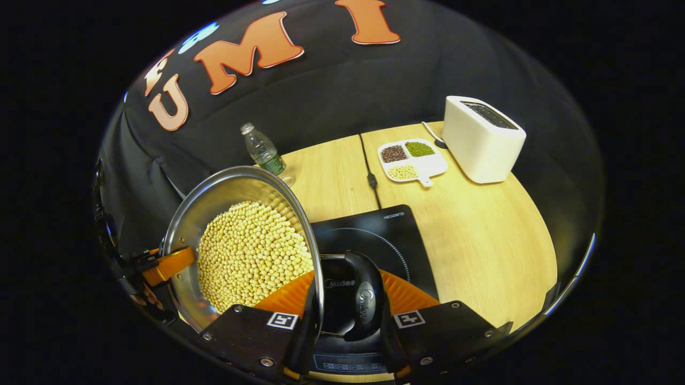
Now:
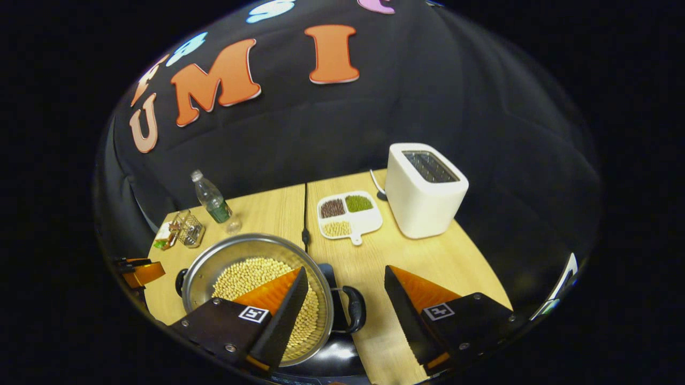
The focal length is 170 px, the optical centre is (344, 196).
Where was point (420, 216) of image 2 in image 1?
[486, 159]
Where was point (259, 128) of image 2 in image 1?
[306, 83]
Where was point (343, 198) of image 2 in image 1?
[403, 144]
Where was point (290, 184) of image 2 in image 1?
[343, 136]
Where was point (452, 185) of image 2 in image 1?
[513, 131]
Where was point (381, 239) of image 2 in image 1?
[448, 183]
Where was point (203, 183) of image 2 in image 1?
[254, 135]
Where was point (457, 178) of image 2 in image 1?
[515, 127]
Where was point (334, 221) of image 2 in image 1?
[398, 165]
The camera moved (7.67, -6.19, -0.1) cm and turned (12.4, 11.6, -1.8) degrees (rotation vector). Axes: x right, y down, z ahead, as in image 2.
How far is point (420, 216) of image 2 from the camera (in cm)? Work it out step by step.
Match in image 1: (486, 159)
Lens distortion: too large to triangulate
Depth by eye ≈ 30.0 cm
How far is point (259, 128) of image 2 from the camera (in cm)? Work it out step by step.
Match in image 1: (306, 83)
Lens distortion: too large to triangulate
Depth by eye ≈ 45.9 cm
